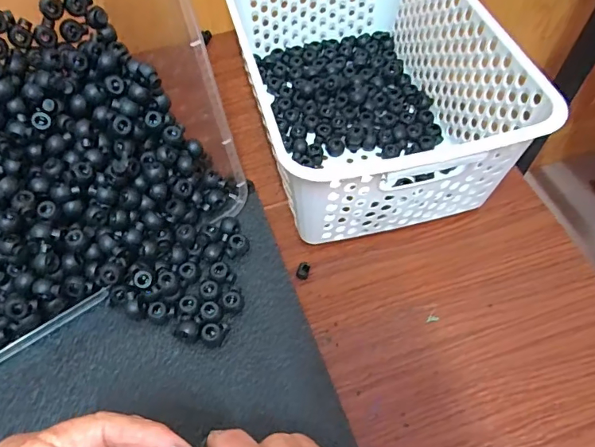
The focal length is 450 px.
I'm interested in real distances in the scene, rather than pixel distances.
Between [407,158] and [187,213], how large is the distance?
18.7 centimetres

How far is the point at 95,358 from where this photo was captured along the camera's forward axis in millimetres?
331

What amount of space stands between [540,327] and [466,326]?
5.6cm

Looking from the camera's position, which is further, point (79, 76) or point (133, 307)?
point (79, 76)

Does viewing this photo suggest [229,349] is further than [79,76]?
No

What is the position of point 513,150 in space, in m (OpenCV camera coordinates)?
(0.159, -0.053, 0.349)

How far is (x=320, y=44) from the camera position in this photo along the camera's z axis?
545 millimetres

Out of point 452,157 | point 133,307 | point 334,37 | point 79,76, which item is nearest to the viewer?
point 452,157

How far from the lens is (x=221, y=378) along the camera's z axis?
32.3 centimetres

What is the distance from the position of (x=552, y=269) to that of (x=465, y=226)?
7.7 centimetres

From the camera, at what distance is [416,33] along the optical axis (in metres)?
0.50

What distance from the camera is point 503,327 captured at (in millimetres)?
362

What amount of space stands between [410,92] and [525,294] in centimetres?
23.9

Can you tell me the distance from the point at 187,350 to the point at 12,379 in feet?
0.43

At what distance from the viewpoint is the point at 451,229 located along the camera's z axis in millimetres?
412

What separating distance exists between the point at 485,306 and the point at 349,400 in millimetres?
140

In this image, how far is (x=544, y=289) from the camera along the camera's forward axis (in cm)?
37.8

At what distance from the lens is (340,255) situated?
0.40m

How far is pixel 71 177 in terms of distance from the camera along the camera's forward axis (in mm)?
346

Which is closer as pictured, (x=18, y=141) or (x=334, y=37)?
(x=18, y=141)

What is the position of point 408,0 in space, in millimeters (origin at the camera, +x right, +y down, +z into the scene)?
(115, -231, 501)

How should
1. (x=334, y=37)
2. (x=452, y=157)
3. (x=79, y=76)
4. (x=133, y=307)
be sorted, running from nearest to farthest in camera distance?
(x=452, y=157), (x=133, y=307), (x=79, y=76), (x=334, y=37)

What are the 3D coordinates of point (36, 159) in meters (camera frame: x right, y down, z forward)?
(-0.210, -0.050, 0.355)
